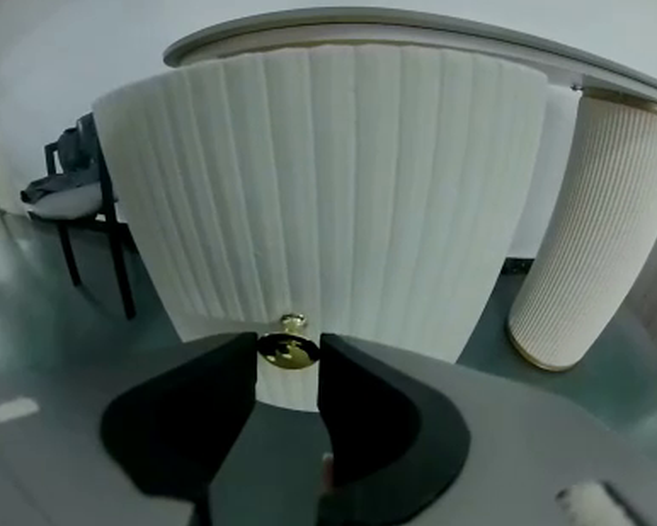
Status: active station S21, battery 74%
[request] At what distance from the camera does point (319, 133) appear?
[reply] approx. 0.080m
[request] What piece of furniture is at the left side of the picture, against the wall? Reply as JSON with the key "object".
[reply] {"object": "chair"}
[request] Work out which of point (92, 68) and the small brass knob at (286, 351) is closer to the camera.
[reply] the small brass knob at (286, 351)
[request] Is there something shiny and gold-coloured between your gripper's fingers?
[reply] Yes, there is a shiny gold-coloured object between the fingers.
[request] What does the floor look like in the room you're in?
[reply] The floor is smooth, slightly shiny and grey-green.
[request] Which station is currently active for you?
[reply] The active station is S21.
